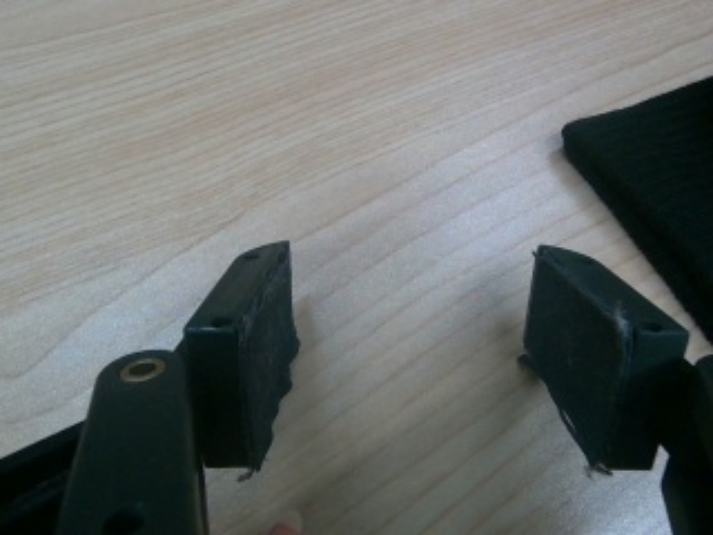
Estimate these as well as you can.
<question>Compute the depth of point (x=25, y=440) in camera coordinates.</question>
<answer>4.0 in</answer>
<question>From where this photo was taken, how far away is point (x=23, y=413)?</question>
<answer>4.1 in</answer>
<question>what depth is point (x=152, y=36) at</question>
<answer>5.8 in</answer>
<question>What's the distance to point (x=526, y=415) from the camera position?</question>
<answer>4.0 in</answer>
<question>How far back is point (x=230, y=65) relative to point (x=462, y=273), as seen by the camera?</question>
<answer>1.1 in</answer>
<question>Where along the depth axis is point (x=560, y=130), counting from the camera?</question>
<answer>5.2 in</answer>
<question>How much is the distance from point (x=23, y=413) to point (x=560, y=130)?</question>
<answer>5.8 in</answer>
